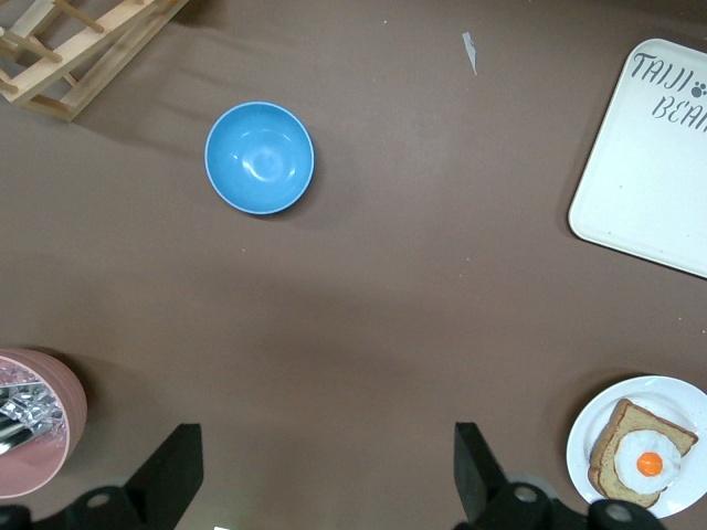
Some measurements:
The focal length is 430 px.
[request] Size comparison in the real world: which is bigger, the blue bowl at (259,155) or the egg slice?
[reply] blue bowl
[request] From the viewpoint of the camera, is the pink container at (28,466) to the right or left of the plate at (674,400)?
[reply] left
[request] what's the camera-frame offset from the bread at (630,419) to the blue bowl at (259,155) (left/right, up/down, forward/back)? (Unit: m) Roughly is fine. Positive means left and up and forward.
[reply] (0.50, 0.35, -0.02)
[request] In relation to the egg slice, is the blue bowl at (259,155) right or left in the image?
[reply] left
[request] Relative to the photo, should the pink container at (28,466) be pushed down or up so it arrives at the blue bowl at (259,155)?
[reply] up
